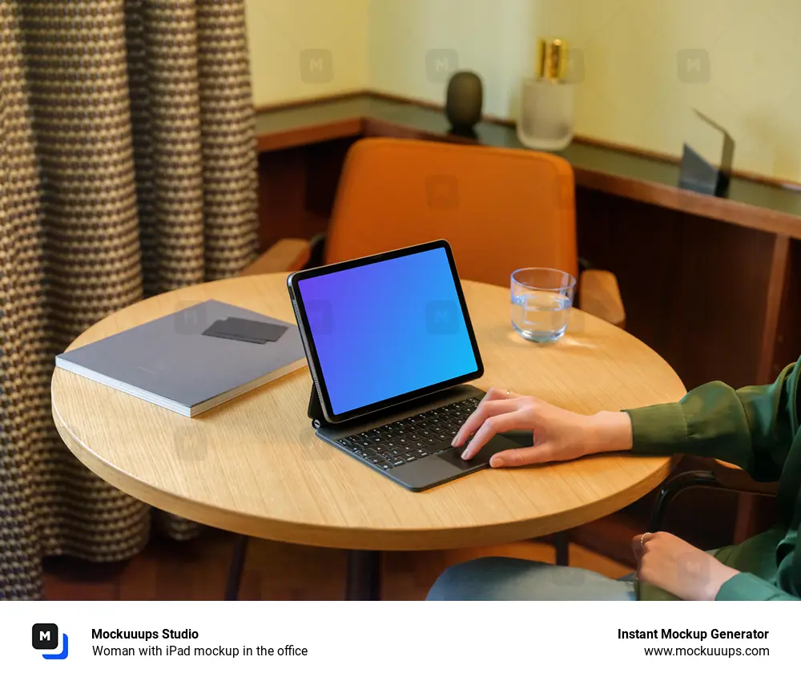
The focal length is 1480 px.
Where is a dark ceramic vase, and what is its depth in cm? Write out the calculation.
Position in the image: (464, 101)
Edges: (461, 130), (466, 71)
Apparent span = √((466 − 461)² + (130 − 71)²) = 59 px
Real span ≈ 10.6 cm
Depth = focal length × real span / apparent span = 1480 × 10.6 / 59 = 265.9 cm
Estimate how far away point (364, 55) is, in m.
2.961
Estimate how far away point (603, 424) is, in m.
1.717
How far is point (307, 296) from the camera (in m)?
1.717
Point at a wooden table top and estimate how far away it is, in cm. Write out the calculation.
Position in the image: (340, 490)
Edges: (66, 442), (666, 461)
Apparent span = √((666 − 66)² + (461 − 442)²) = 600 px
Real span ≈ 68.2 cm
Depth = focal length × real span / apparent span = 1480 × 68.2 / 600 = 168.2 cm
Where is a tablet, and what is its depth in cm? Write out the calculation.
Position in the image: (384, 330)
Edges: (306, 349), (466, 309)
Apparent span = √((466 − 306)² + (349 − 309)²) = 165 px
Real span ≈ 19.8 cm
Depth = focal length × real span / apparent span = 1480 × 19.8 / 165 = 177.6 cm
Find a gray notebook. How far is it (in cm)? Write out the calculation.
Position in the image: (192, 356)
Edges: (58, 365), (303, 348)
Apparent span = √((303 − 58)² + (365 − 348)²) = 246 px
Real span ≈ 30.9 cm
Depth = focal length × real span / apparent span = 1480 × 30.9 / 246 = 185.9 cm
